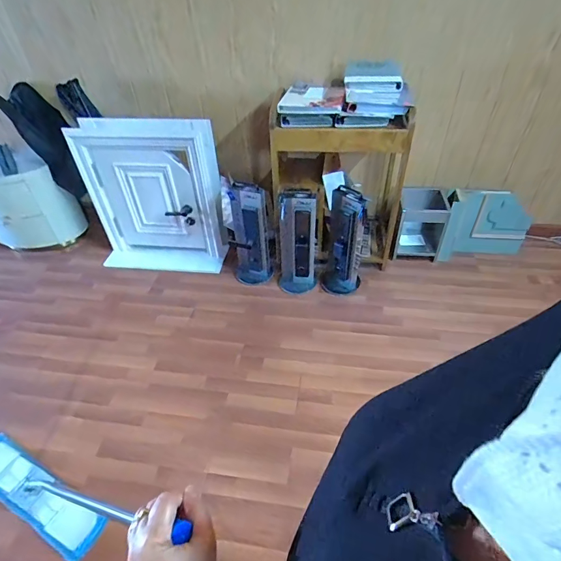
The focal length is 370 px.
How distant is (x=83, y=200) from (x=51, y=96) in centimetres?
62.6

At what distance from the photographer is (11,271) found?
2306 millimetres

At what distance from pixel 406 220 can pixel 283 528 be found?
1.55m

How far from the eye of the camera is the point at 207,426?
143.1 cm

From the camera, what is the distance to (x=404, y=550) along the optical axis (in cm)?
20.1

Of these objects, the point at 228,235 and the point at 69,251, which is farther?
the point at 69,251

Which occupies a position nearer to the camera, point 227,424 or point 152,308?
point 227,424

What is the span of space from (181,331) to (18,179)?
1241 mm

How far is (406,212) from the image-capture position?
1971 mm

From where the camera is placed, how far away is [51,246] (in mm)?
2264

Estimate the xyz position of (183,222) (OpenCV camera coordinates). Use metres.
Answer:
(-0.544, -0.324, 2.064)

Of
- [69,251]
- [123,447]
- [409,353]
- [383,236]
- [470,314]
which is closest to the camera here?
[123,447]

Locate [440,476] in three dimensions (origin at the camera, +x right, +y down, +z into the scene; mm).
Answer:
(96, 118, 221)

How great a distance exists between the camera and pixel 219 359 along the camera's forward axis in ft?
5.41

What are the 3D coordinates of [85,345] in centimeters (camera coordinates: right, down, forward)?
(-90.7, 30.1, 170.6)

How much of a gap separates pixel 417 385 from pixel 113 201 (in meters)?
2.07

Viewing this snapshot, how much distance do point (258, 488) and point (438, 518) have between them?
1233 millimetres

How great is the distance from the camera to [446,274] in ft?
6.78

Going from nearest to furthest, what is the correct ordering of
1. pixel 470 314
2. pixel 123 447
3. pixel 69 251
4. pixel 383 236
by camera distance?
pixel 123 447, pixel 470 314, pixel 383 236, pixel 69 251

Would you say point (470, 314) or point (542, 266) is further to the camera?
point (542, 266)

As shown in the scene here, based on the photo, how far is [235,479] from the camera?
1293 millimetres

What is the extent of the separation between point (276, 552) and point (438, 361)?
100.7cm

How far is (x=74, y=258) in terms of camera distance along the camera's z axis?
2.35 meters
